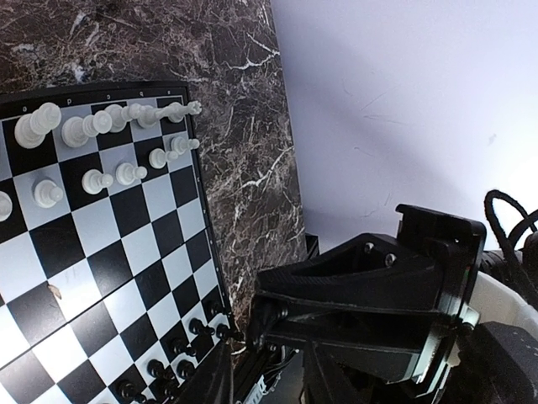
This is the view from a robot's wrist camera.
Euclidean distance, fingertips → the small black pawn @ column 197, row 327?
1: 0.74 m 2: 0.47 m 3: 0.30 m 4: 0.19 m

4

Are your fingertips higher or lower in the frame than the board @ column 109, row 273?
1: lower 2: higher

1

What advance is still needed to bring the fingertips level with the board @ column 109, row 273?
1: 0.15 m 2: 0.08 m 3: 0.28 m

2

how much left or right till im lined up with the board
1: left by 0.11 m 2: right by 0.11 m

1

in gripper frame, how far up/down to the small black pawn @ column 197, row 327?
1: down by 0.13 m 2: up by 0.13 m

1

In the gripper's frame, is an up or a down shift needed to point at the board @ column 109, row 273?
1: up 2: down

2

